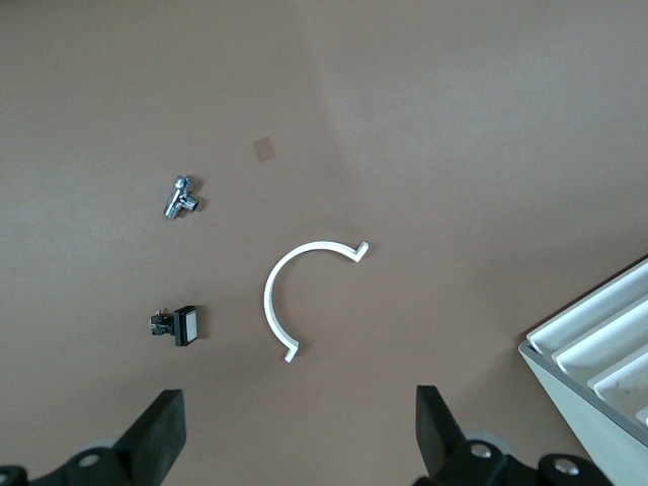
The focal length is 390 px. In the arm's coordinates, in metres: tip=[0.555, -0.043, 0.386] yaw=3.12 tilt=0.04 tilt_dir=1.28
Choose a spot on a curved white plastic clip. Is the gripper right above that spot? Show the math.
Curved white plastic clip: pixel (340, 248)
Spot straight below the gripper: (322, 257)
Gap right in the image ≈ 0.025 m
Gap up in the image ≈ 0.015 m
Image right, in the arm's axes = (cos(yaw), sin(yaw)) = (cos(3.12), sin(3.12)) = (-1.000, 0.022)
Image up, in the arm's axes = (-sin(yaw), cos(yaw)) = (-0.022, -1.000)
Move = gap right · image right + gap up · image up = 0.025 · (-1.000, 0.022) + 0.015 · (-0.022, -1.000) = (-0.025, -0.014) m
Goal = tip + move = (0.555, -0.043) + (-0.025, -0.014) = (0.530, -0.057) m
Distance to move = √((-0.025)² + (-0.014)²) = 0.029 m
Lined up (within 0.02 m)? 0.029 ≥ 0.02, so no
